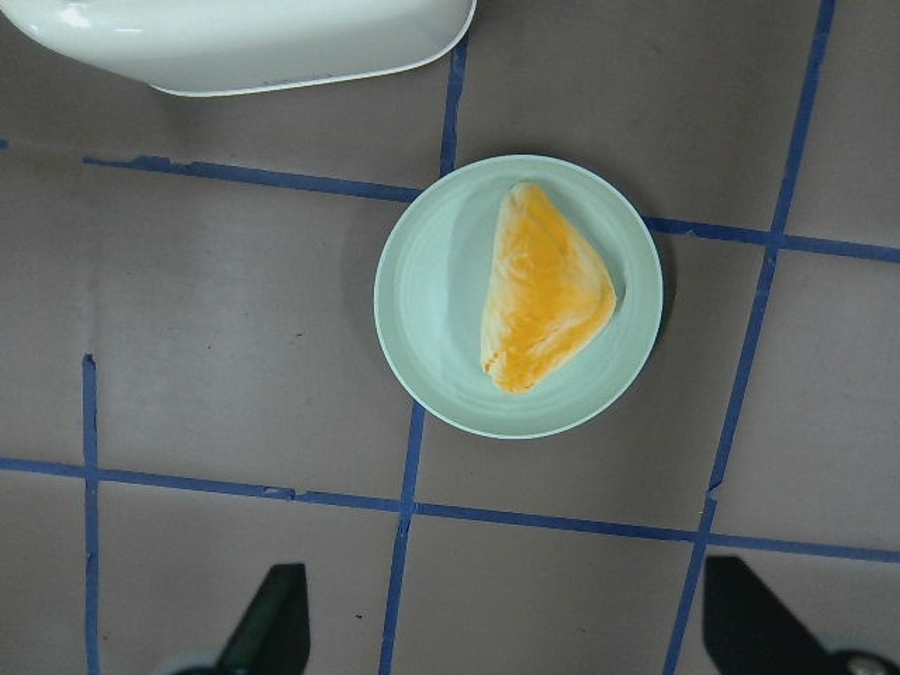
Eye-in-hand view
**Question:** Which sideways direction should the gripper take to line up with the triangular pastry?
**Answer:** right

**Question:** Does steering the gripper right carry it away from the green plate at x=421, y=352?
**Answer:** yes

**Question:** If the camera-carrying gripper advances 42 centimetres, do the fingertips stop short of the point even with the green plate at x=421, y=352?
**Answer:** no

